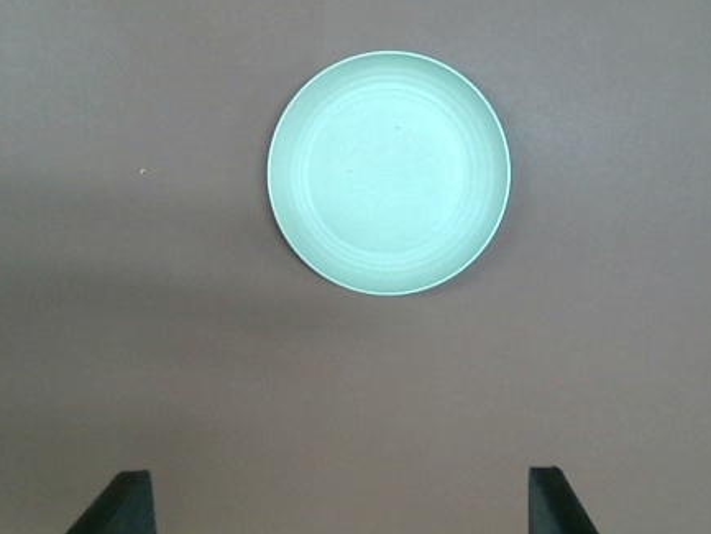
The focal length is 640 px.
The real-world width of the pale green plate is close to 22 centimeters.
